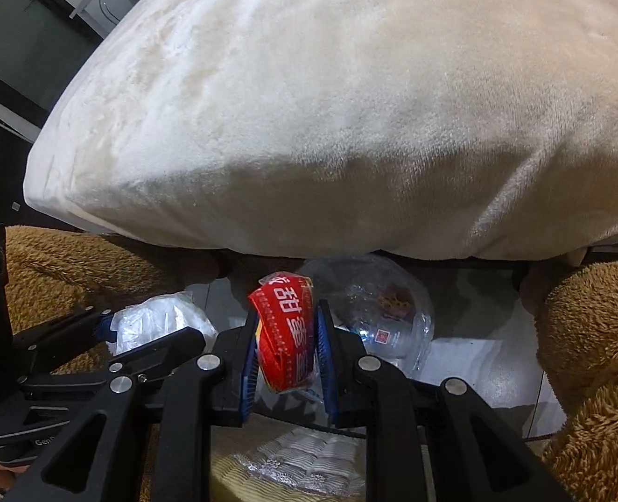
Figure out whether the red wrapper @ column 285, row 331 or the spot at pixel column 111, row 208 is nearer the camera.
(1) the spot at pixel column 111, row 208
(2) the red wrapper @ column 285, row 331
(2) the red wrapper @ column 285, row 331
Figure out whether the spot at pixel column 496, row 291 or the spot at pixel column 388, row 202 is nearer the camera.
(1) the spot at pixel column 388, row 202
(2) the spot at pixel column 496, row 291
(1) the spot at pixel column 388, row 202
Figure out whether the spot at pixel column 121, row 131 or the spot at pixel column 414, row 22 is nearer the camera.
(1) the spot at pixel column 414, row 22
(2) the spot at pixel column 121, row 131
(1) the spot at pixel column 414, row 22
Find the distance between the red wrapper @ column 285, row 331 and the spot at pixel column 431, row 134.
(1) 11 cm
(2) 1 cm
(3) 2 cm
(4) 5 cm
(1) 11 cm
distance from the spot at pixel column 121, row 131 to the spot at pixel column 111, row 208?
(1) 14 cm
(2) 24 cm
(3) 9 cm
(3) 9 cm
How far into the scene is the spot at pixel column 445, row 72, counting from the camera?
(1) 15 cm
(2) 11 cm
(2) 11 cm
